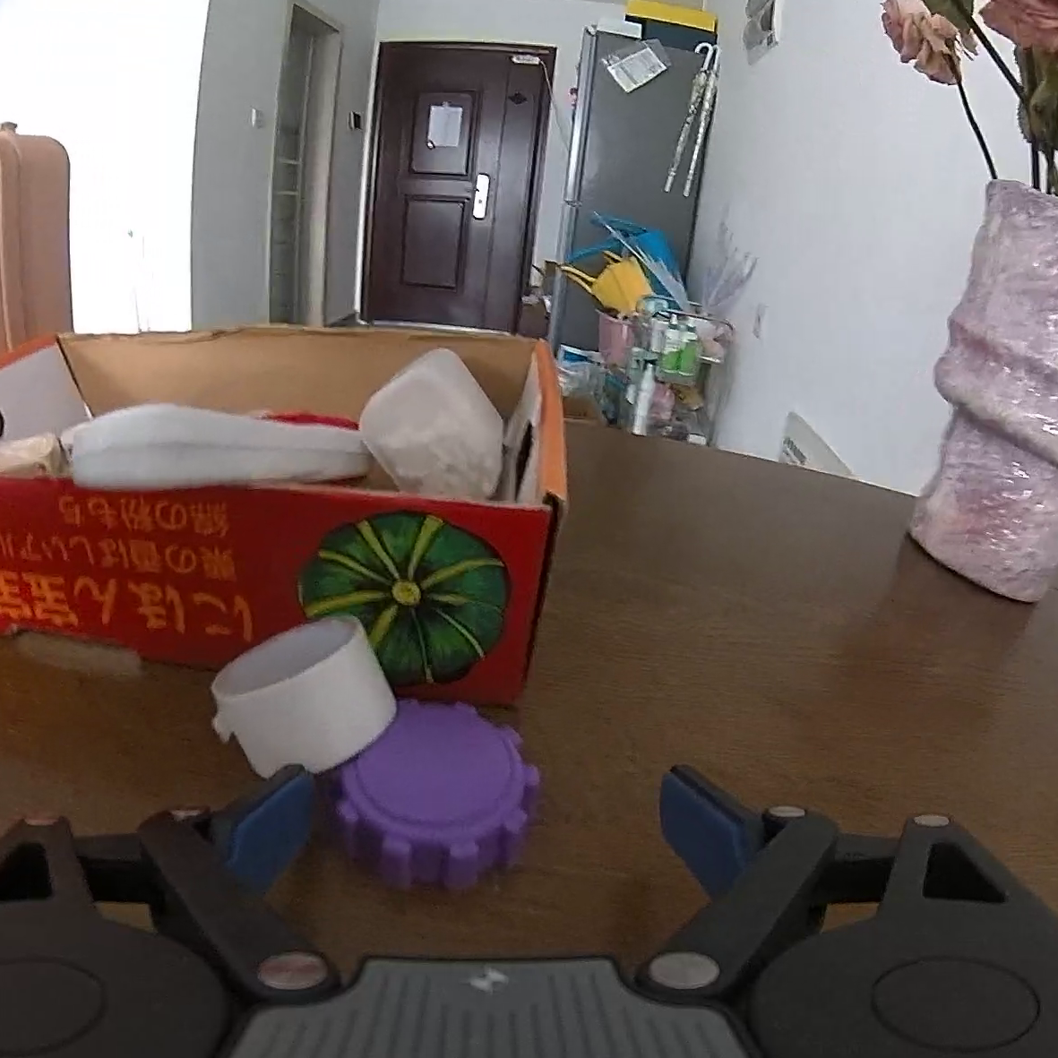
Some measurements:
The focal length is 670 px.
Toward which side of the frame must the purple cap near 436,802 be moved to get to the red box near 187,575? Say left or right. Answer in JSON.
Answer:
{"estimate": "left"}
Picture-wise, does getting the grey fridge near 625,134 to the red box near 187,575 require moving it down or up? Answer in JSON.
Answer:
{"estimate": "down"}
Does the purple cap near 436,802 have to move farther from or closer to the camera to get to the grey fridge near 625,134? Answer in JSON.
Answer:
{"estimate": "farther"}
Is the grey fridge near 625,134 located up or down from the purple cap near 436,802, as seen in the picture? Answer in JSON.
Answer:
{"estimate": "up"}
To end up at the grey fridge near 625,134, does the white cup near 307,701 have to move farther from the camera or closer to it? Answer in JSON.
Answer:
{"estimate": "farther"}
